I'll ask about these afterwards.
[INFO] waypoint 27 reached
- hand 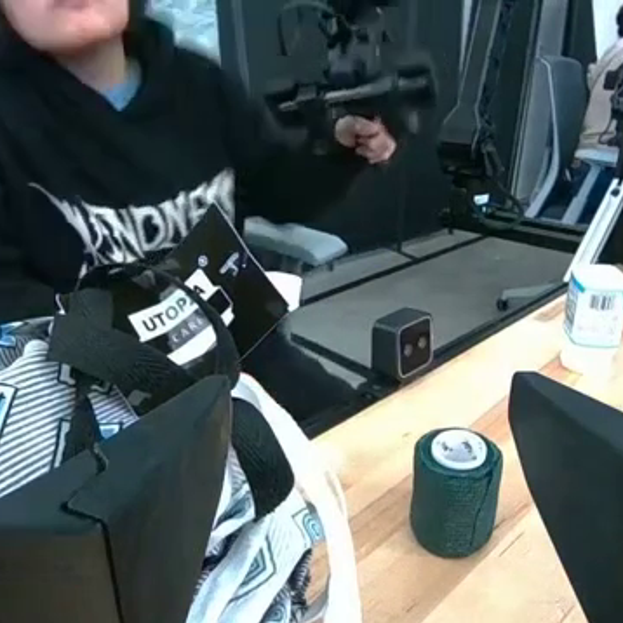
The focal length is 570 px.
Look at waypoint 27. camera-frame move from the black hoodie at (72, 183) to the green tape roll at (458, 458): 31.6 cm right, 19.9 cm down and 25.6 cm back
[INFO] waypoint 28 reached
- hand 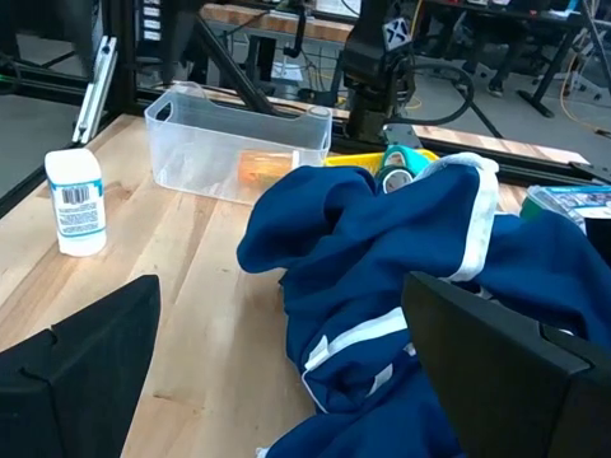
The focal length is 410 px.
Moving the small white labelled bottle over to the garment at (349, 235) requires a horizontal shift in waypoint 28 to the right.
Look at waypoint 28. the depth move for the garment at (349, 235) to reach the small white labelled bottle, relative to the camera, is farther
